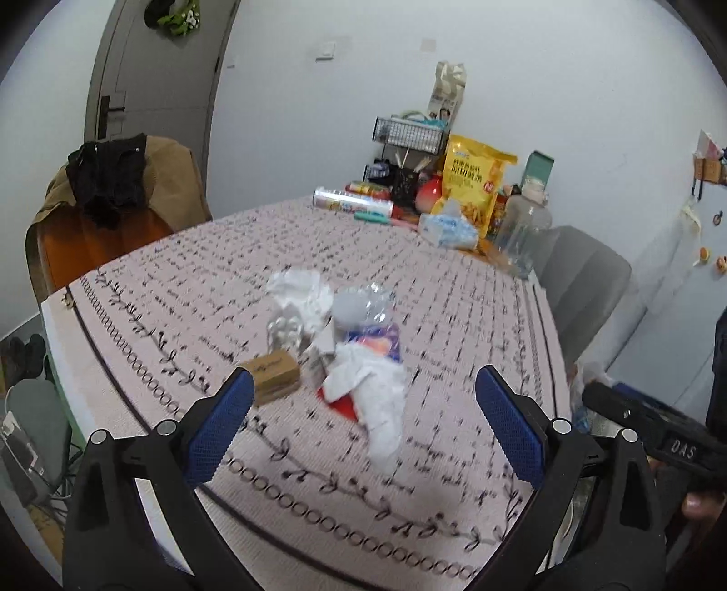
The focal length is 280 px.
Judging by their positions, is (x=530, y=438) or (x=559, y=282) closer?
(x=530, y=438)

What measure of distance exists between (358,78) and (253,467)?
4.407 ft

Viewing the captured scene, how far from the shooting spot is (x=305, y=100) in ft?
3.66

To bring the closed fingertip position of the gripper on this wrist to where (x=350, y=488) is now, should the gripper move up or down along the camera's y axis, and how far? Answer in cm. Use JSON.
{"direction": "down", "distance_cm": 10.8}

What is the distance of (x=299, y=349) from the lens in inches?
10.76

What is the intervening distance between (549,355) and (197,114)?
2044 millimetres

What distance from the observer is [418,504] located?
161 millimetres

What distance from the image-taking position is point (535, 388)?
0.951 feet

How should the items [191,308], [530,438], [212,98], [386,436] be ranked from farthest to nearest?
[212,98], [191,308], [386,436], [530,438]

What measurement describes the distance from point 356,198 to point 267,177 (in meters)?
0.95

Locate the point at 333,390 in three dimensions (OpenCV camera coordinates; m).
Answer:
(-0.022, 0.075, 0.203)

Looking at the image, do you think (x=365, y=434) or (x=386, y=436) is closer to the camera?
(x=386, y=436)

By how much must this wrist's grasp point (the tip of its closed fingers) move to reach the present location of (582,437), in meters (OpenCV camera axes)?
(0.066, 0.009, -0.075)

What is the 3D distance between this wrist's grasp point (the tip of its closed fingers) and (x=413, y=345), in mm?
200

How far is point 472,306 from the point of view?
0.43 m

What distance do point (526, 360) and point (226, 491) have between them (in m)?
0.38

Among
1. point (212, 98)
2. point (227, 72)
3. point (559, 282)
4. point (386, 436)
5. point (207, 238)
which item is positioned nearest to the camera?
point (386, 436)

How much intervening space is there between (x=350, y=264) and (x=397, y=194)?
0.59m

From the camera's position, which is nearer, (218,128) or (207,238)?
(207,238)

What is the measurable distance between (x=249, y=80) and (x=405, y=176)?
3.846 feet

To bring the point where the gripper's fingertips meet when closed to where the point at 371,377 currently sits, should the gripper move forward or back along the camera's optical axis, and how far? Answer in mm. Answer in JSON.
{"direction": "forward", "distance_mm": 63}

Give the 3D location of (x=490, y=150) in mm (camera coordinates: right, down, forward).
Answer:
(361, -400, 664)

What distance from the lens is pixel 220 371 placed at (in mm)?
226

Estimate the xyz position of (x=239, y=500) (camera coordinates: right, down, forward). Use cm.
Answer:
(-8.4, 14.2, 13.6)

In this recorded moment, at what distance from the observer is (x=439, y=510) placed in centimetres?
15.7

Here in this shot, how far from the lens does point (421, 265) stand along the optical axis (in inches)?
20.36

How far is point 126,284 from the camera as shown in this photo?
0.917ft
